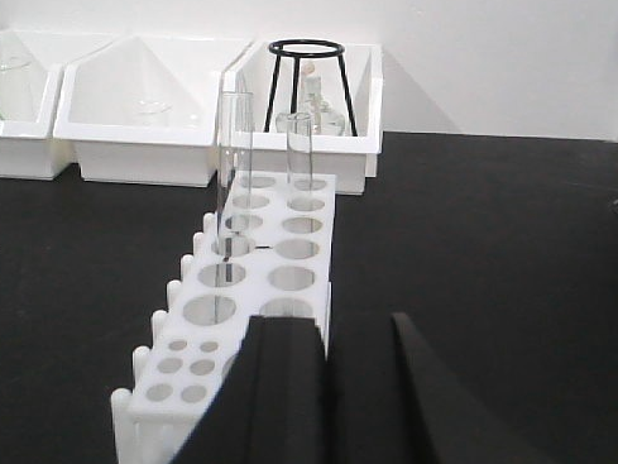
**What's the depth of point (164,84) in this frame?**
Roughly 0.792 meters from the viewpoint.

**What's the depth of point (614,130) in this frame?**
Roughly 0.784 meters from the viewpoint.

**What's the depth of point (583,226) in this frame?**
Roughly 0.572 meters from the viewpoint.

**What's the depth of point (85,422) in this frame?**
Roughly 0.351 meters from the viewpoint.

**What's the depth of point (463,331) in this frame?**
Roughly 0.429 meters from the viewpoint.

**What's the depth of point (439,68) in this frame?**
Roughly 0.767 meters from the viewpoint.

